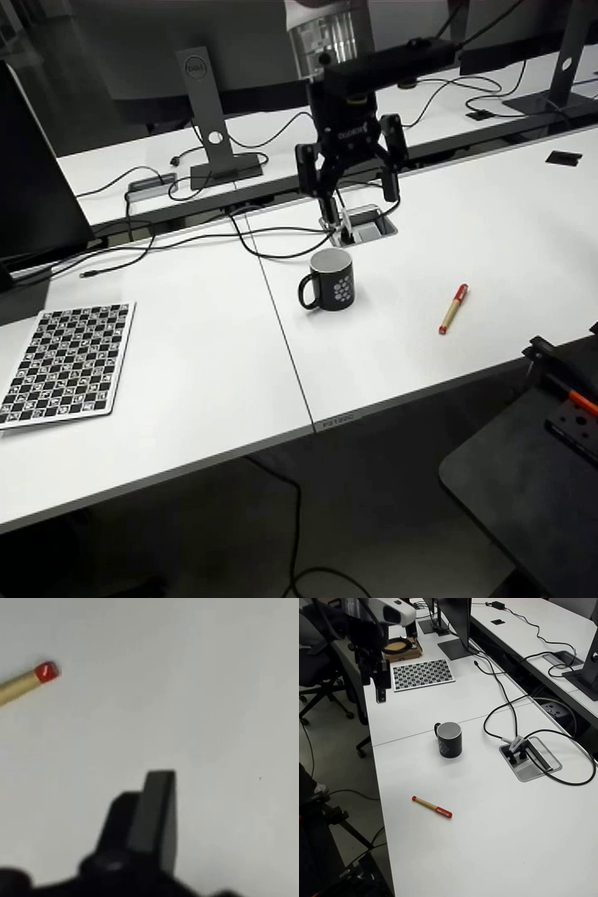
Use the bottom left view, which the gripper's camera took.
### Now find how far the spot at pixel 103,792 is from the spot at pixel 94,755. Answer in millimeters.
About 26 millimeters

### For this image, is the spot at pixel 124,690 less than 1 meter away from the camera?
Yes

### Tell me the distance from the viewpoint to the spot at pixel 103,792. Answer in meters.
About 0.458 meters

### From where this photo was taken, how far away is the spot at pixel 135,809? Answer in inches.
About 5.7 inches

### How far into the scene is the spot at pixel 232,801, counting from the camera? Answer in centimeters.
About 44.9 centimeters

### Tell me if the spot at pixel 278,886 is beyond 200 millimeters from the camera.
Yes

